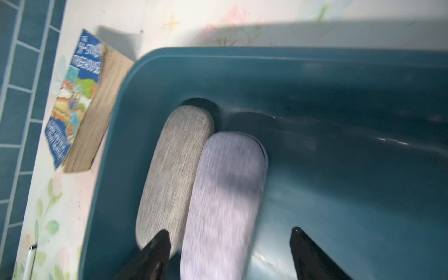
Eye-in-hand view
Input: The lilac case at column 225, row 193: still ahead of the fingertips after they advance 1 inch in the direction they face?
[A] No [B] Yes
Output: B
